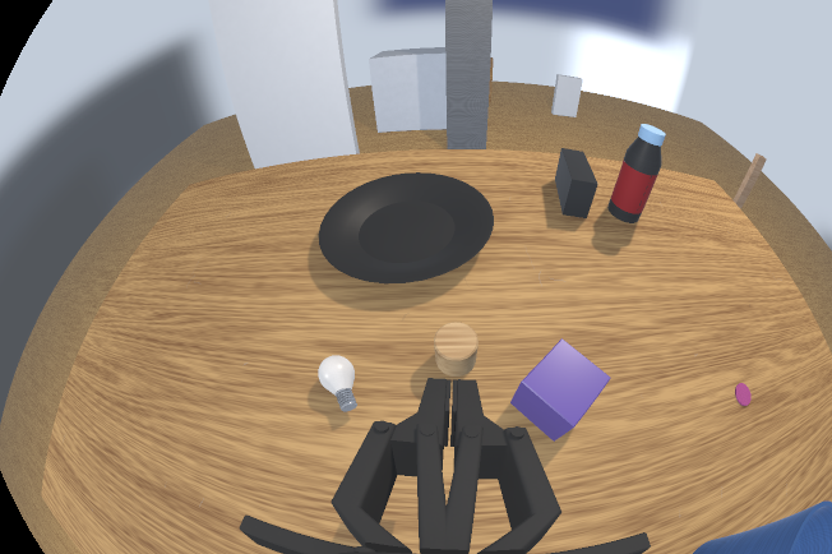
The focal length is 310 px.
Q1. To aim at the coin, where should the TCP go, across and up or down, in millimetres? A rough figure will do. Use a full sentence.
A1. The gripper is lined up with the coin once it moves 265mm right and 70mm down.

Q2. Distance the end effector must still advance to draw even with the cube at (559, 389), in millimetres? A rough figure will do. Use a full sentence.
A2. In the gripper's forward direction, the gap from the tips to the cube at (559, 389) measures 31mm.

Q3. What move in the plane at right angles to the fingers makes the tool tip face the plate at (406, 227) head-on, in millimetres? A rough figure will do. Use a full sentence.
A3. Along its own axes, the gripper should go toward the plate by 53mm left and 24mm up.

